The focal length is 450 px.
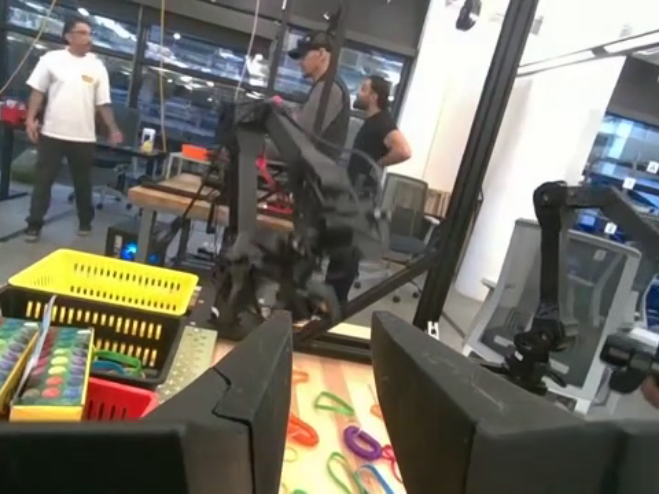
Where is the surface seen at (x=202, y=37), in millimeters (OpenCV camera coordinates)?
(-1164, -1912, 3980)

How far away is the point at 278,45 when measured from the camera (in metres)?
4.093

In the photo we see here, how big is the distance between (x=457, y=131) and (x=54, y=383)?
4375 mm

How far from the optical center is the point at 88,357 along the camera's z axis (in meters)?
0.214

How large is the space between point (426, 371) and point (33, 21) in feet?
15.700

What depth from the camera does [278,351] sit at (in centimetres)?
8.2

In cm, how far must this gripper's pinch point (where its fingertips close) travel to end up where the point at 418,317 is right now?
76.6

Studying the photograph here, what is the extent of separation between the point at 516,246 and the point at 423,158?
8.200ft

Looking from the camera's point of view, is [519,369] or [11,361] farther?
[519,369]

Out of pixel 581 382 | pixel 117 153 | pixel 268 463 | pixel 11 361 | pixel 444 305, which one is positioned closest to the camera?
pixel 268 463

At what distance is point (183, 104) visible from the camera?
13.280 feet

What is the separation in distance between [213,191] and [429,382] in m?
2.149

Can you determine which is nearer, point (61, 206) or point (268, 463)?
point (268, 463)

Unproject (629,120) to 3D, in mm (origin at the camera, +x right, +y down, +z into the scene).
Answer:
(2786, -1186, 4355)

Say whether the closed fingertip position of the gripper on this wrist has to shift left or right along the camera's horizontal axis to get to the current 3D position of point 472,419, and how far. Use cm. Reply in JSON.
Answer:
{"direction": "right", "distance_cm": 1.8}

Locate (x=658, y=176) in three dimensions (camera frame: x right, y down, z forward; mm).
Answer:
(3112, -672, 4453)

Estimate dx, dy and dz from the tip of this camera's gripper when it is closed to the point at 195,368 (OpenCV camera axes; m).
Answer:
(-0.129, 0.095, 0.303)

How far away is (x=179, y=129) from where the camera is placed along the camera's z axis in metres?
4.075

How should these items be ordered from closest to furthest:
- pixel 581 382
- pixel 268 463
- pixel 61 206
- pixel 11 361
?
pixel 268 463
pixel 11 361
pixel 581 382
pixel 61 206

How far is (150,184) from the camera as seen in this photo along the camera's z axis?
6.875 feet

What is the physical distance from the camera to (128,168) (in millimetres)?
3618

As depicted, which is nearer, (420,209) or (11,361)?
(11,361)

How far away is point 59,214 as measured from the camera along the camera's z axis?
387.2 centimetres

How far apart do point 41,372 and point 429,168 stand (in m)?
4.330

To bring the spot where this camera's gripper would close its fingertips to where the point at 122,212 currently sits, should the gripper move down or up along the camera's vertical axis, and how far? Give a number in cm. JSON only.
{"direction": "up", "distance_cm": 33.0}

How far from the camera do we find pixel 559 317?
873mm

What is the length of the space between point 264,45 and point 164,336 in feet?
13.773
